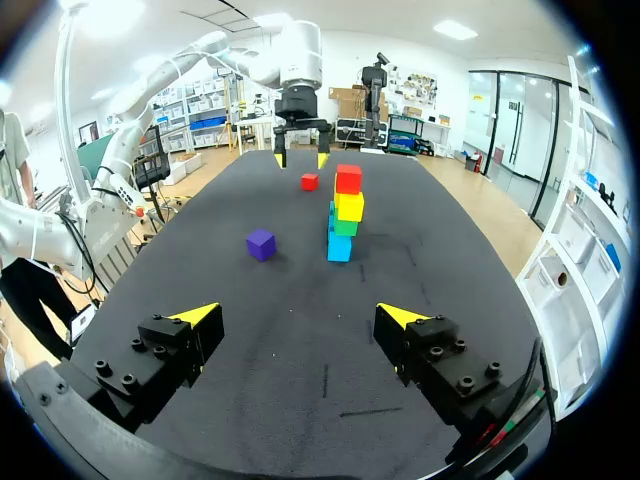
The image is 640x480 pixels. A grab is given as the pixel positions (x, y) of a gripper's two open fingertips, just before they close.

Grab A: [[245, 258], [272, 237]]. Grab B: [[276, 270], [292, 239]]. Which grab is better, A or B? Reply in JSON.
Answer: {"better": "A", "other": "misses"}

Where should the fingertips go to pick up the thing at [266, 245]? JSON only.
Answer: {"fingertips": [[245, 262], [276, 237]]}

